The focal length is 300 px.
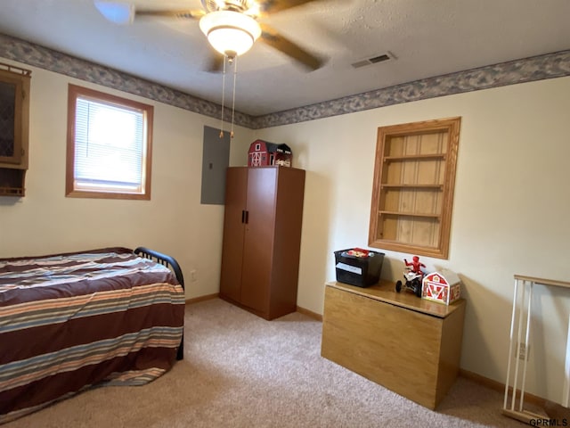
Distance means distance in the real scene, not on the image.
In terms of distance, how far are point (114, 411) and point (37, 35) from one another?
2.63 m

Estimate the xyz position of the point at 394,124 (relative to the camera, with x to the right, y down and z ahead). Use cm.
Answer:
(102, -84, 277)

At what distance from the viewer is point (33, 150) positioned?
2.38 m

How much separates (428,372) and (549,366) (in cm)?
86

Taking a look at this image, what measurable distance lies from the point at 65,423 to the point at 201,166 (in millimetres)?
2555

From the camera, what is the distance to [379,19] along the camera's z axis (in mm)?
1746

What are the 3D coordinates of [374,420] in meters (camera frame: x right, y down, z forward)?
(0.55, 1.27, 1.82)

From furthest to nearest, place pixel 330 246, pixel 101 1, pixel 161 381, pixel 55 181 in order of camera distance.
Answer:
pixel 330 246 > pixel 55 181 > pixel 161 381 > pixel 101 1

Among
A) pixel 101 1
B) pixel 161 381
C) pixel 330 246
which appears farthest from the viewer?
pixel 330 246

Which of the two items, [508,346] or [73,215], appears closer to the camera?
[508,346]

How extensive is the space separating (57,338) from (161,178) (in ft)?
5.98

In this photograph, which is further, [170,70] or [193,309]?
[193,309]

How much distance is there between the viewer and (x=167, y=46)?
220cm

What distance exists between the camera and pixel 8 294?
5.45 feet

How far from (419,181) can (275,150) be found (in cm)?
160

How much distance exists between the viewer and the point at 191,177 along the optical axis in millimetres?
3443

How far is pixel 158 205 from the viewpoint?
3.18m

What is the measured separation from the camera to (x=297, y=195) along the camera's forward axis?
11.2 ft

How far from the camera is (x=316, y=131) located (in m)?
3.37

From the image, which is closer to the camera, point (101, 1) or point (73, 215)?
point (101, 1)

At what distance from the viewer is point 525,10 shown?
1594 mm

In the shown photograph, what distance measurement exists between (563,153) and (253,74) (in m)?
2.39

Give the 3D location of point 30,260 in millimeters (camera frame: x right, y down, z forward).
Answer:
(-1965, 361, 2289)
